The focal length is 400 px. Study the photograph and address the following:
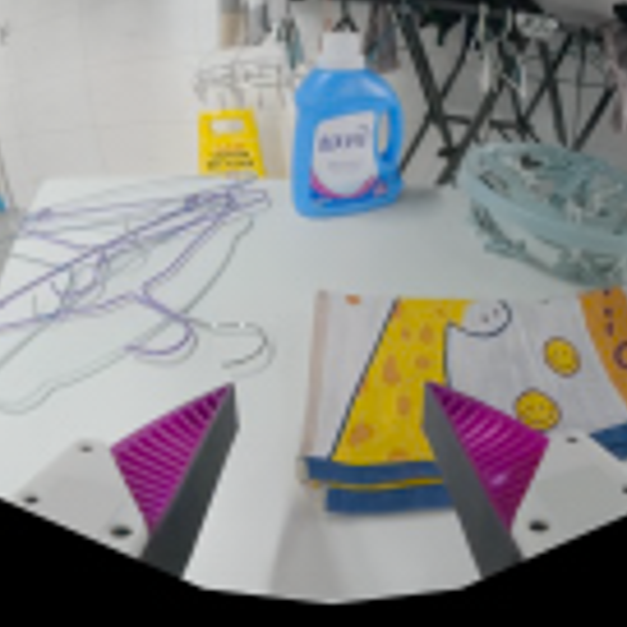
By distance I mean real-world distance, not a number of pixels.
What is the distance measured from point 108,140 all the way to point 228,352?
1806 mm

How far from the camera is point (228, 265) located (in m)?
0.43

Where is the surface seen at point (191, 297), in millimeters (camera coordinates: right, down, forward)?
(-121, -13, 390)

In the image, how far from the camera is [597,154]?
1.43 meters

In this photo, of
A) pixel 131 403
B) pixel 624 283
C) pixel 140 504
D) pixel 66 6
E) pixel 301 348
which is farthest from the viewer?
pixel 66 6

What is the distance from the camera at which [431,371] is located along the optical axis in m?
0.30

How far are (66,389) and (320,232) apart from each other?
335mm

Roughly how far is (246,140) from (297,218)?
3.404 ft

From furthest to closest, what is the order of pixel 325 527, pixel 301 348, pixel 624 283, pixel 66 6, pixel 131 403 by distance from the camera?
pixel 66 6 → pixel 624 283 → pixel 301 348 → pixel 131 403 → pixel 325 527

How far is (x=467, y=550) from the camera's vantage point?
202 millimetres

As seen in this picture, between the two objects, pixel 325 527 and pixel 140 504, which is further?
pixel 325 527

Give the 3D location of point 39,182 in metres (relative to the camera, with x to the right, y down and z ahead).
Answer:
(-1.601, -0.665, 1.833)

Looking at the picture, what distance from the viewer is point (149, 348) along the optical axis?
1.111 feet

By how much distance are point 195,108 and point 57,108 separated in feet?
2.65

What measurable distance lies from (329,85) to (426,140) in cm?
128.9

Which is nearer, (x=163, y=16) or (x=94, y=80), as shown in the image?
(x=163, y=16)

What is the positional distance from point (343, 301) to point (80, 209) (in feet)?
1.49

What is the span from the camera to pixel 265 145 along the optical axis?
63.68 inches

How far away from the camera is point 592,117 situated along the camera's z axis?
906 millimetres

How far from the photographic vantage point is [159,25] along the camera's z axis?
1253mm

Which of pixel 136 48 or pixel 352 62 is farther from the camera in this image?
pixel 136 48

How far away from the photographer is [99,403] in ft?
0.95

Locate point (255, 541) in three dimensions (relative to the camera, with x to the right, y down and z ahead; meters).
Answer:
(-0.036, 0.143, 0.217)
